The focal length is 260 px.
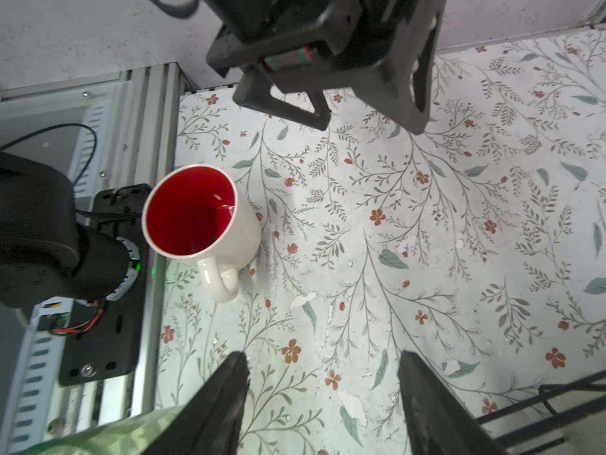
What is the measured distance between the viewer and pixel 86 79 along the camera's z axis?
43.0cm

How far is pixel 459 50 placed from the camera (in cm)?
36.6

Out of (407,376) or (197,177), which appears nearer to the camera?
(407,376)

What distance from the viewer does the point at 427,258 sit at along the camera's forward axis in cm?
26.7

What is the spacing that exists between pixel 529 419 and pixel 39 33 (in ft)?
2.33

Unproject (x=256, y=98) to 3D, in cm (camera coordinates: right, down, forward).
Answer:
(-3.1, -8.2, 17.3)

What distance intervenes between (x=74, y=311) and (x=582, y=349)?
1.654 feet

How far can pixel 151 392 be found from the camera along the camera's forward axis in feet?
0.86

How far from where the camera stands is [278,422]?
0.23m

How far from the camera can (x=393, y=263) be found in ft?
0.89

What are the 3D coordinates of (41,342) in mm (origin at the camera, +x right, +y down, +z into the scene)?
(-268, 111, 289)

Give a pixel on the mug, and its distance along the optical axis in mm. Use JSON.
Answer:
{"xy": [198, 213], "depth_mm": 290}

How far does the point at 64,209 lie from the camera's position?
0.20 metres

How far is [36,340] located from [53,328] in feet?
0.06

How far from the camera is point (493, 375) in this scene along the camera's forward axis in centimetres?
22.4

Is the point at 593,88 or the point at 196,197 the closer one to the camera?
the point at 196,197

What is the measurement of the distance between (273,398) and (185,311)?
0.402 feet

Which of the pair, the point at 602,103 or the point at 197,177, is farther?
the point at 602,103
